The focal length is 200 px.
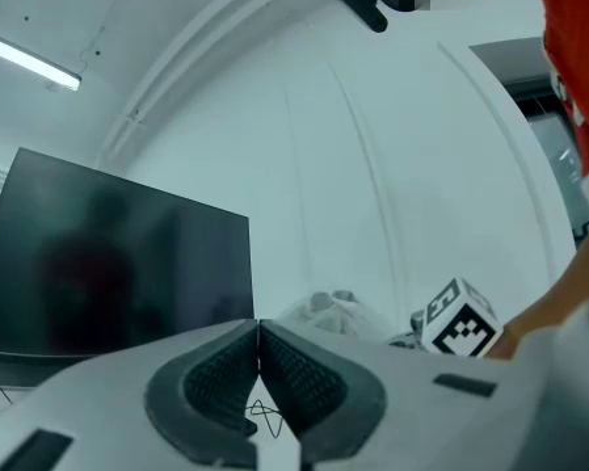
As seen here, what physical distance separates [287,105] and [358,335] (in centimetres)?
107.1

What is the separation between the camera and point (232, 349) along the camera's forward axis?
0.254 feet

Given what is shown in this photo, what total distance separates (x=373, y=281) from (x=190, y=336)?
0.66 metres

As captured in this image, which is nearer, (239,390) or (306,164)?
(239,390)

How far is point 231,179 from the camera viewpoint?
105.8cm

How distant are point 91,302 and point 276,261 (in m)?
0.66

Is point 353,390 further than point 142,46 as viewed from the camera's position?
No

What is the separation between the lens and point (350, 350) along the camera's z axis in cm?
7.3

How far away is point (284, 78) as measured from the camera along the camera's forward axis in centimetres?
100.3

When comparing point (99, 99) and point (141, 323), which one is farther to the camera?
point (99, 99)

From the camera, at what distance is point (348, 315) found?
51.2 cm

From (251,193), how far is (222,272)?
0.56m

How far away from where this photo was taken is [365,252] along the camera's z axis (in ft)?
2.21

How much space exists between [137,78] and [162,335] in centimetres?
303.2

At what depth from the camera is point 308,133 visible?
0.86 metres

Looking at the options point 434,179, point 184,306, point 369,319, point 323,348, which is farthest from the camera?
point 434,179

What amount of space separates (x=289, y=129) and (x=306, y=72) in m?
0.40

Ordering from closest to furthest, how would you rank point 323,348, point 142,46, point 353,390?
point 353,390 < point 323,348 < point 142,46

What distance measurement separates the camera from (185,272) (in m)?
0.41

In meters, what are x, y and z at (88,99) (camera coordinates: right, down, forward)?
(-2.729, -1.873, 1.406)

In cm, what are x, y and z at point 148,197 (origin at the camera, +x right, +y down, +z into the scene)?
(-31.9, -8.2, 35.6)

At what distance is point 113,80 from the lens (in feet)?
4.66

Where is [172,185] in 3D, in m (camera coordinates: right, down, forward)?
(-1.013, -0.415, 1.417)
